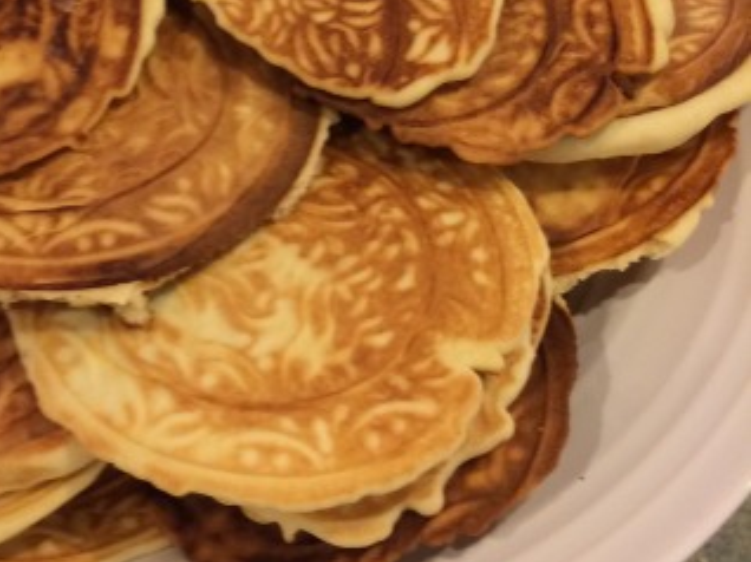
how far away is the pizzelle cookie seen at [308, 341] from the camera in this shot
The pizzelle cookie seen at [308, 341] sits about 45.2 cm away.

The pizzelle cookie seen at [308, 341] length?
Looks like 11.3 cm.

